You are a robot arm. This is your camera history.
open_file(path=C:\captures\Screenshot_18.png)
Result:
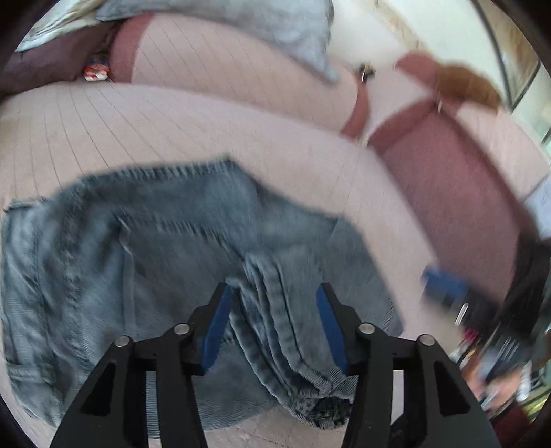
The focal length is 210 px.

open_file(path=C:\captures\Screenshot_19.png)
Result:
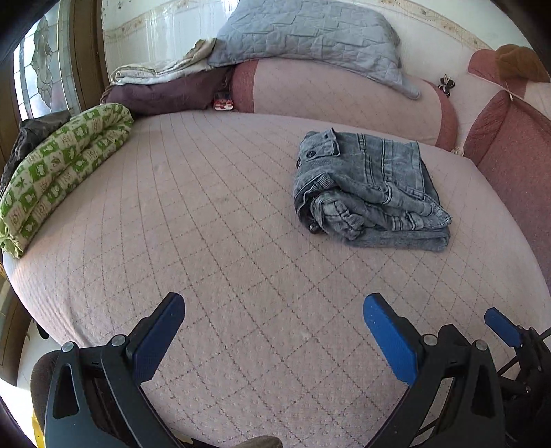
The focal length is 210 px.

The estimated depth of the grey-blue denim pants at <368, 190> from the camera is 8 inches.
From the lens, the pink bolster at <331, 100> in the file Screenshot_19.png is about 21 inches away.
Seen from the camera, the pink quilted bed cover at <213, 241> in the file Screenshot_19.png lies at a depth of 9 inches.
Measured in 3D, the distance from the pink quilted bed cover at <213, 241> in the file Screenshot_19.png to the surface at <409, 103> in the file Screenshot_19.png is 27 inches.
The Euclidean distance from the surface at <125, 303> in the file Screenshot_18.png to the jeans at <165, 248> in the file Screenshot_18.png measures 2 inches.
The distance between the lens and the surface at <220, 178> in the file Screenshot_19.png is 12 inches.
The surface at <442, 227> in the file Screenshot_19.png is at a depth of 8 inches.
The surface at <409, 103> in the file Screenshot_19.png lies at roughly 18 inches from the camera.
